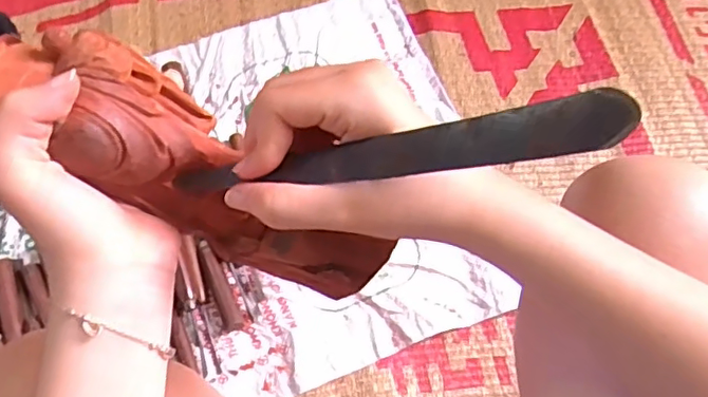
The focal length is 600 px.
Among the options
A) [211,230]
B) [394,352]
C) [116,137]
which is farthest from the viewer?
[394,352]

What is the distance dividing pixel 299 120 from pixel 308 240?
0.08m

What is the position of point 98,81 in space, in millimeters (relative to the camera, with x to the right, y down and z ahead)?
(-110, -51, 262)

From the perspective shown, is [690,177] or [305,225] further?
[690,177]

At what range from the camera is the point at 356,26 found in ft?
2.67

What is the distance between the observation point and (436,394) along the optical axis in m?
0.64

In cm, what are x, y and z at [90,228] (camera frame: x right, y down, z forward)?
(-11.0, 1.3, 25.2)

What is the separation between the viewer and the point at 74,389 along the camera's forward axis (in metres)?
0.26

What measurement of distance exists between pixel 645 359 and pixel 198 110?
243mm

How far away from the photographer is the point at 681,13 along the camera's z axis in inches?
31.84

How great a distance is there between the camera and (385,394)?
638 millimetres

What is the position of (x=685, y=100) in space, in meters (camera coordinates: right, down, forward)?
(0.416, -0.123, 0.758)

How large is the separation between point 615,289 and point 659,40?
658 millimetres

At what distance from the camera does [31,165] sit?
0.24m

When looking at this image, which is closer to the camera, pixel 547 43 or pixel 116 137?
pixel 116 137

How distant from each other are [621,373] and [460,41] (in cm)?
58.8

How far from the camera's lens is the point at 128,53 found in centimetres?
28.4

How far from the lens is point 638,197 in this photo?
32.6 cm

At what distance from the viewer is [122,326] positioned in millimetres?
265

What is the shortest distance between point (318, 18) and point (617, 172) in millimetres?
569

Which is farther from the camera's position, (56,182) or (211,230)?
(211,230)

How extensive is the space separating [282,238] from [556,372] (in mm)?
175

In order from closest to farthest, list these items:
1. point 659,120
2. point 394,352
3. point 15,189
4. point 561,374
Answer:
point 15,189, point 561,374, point 394,352, point 659,120
